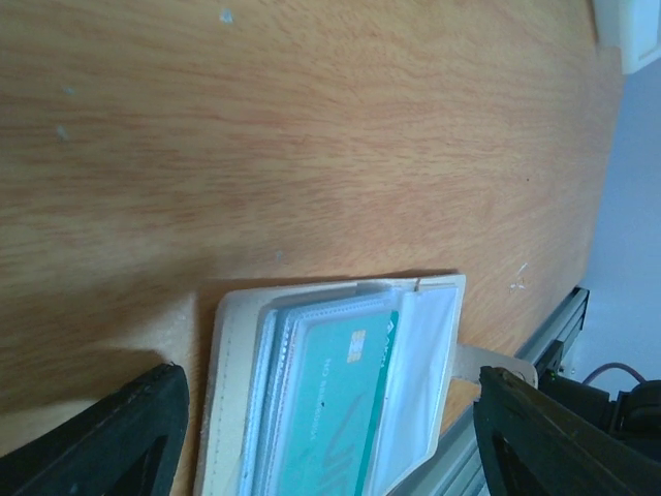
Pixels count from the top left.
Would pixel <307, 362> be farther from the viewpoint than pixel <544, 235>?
No.
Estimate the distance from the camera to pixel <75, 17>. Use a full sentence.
As far as I can tell, pixel <75, 17> is 6.9cm from the camera.
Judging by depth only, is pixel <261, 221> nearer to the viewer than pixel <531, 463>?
No.
